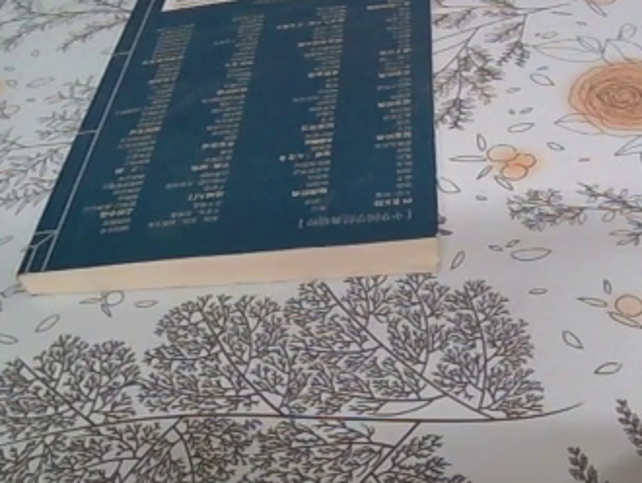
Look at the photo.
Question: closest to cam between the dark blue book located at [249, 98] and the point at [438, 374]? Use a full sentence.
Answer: Looking at the dark blue book located at [249, 98] and the point at [438, 374], the camera sits closer to the point at [438, 374].

